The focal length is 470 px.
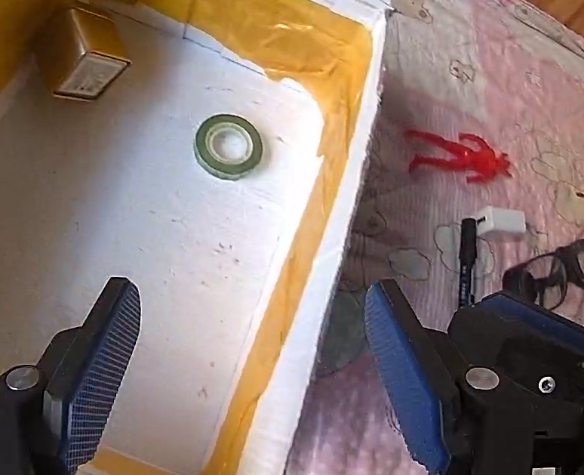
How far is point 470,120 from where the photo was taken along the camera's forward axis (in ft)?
1.42

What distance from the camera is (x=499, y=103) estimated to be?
461 mm

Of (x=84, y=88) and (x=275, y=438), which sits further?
(x=84, y=88)

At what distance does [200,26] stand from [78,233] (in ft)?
0.61

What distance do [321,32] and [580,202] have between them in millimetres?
364

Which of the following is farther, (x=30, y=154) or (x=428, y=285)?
(x=428, y=285)

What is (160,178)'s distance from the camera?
0.31m

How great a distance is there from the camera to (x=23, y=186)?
27.1 cm

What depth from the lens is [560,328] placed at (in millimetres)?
141

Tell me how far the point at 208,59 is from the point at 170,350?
8.93 inches

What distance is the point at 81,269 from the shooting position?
272mm

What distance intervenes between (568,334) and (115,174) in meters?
0.28

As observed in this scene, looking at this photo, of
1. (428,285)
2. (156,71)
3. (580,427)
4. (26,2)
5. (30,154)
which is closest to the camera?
(580,427)

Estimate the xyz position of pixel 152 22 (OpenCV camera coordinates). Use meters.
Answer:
(-0.113, -0.172, 0.333)

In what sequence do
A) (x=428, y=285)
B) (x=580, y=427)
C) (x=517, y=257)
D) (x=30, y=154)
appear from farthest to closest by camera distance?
(x=517, y=257) > (x=428, y=285) > (x=30, y=154) > (x=580, y=427)

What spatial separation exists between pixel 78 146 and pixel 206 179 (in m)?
0.09

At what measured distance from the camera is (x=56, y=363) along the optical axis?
0.274 feet

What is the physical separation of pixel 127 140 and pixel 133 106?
0.03 m

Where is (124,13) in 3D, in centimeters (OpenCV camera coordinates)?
(-13.7, -18.0, 32.9)

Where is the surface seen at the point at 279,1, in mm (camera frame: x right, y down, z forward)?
(-7, -161, 290)

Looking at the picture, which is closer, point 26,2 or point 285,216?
point 26,2

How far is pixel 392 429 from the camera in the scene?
311 mm

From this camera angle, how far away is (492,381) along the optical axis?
83mm
